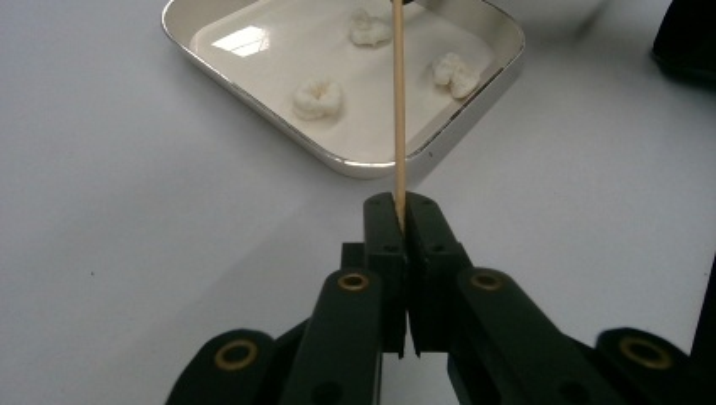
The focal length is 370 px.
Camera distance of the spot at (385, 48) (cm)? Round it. Close to 21 cm.
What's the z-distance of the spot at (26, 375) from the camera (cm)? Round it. About 11 cm from the camera.
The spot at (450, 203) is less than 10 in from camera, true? Yes
